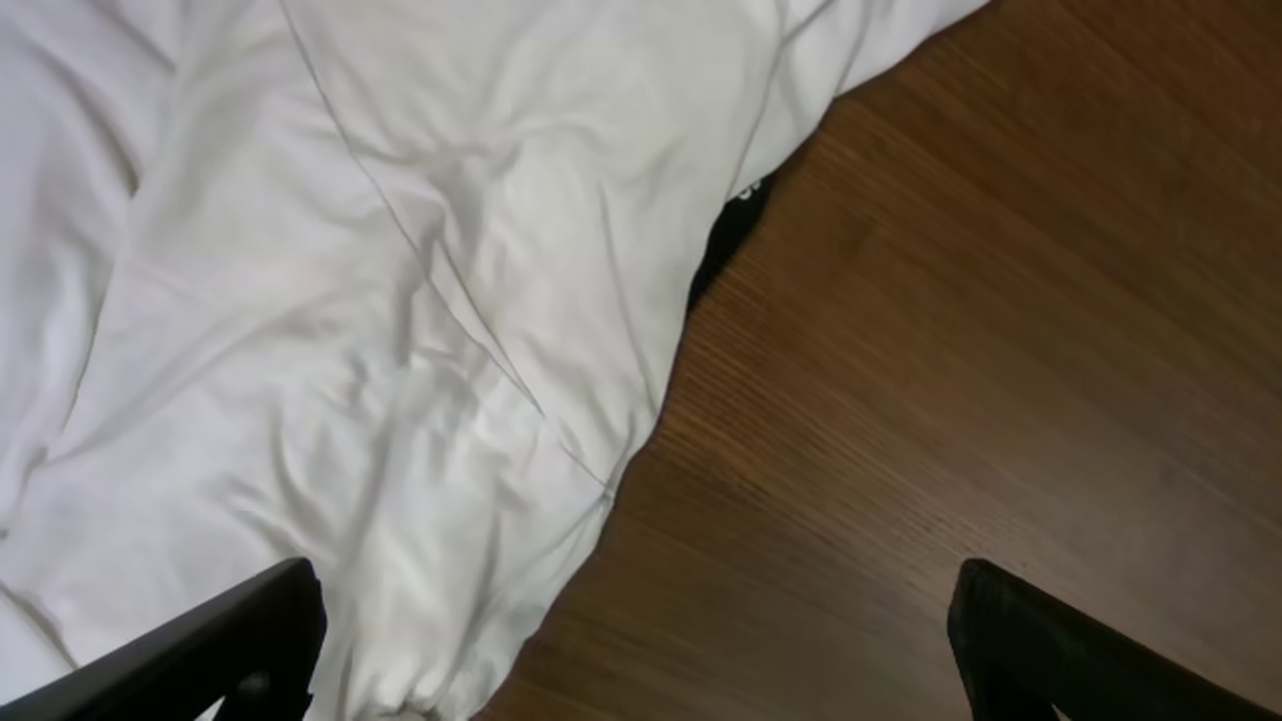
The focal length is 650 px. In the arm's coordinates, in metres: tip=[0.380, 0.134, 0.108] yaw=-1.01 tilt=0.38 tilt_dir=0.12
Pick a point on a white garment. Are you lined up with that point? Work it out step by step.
White garment: pixel (363, 203)
Spot straight below the gripper: (579, 434)
Gap right in the picture ≈ -0.057 m
Gap up in the picture ≈ 0.065 m
Picture right, in the arm's axes = (cos(yaw), sin(yaw)) = (cos(-1.01), sin(-1.01)) = (0.532, -0.847)
Picture up, in the arm's axes = (-sin(yaw), cos(yaw)) = (0.847, 0.532)
Move = gap right · picture right + gap up · picture up = -0.057 · (0.532, -0.847) + 0.065 · (0.847, 0.532) = (0.025, 0.083) m
New position = tip + move = (0.380, 0.134) + (0.025, 0.083) = (0.405, 0.217) m
Distance to move = √(0.025² + 0.083²) = 0.087 m
Lined up (within 0.02 m)? 0.087 ≥ 0.02, so no
